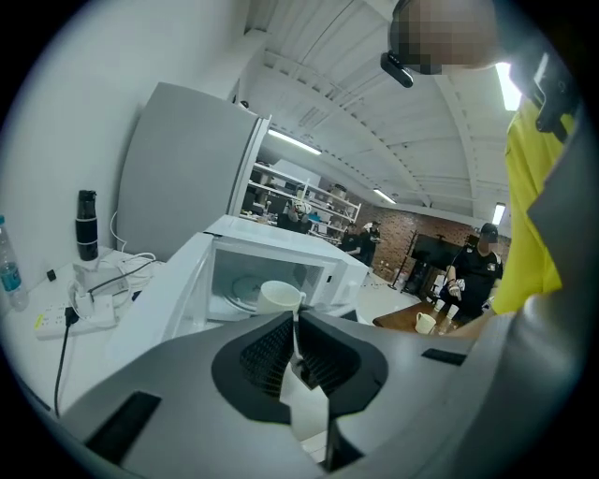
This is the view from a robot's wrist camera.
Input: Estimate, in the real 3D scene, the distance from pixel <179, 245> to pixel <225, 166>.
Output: 40.8cm
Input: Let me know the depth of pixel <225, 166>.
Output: 52.4cm
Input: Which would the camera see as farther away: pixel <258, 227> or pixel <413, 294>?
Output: pixel <413, 294>
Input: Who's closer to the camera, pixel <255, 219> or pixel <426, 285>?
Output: pixel <255, 219>
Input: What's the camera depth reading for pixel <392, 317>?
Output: 67.1cm
